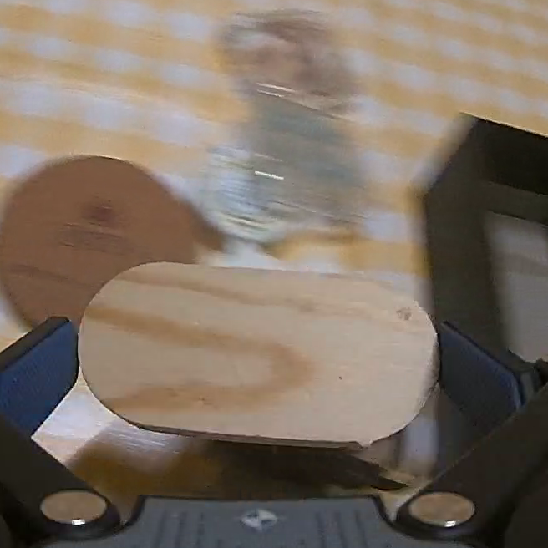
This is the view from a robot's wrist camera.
> what's the real distance the oval wooden board located at (x=191, y=350) to the cork coaster located at (x=80, y=221)
[centimeters] Leave out the unit.
16.4
> The cork coaster located at (x=80, y=221) or the oval wooden board: which one is nearer the camera?
oval wooden board
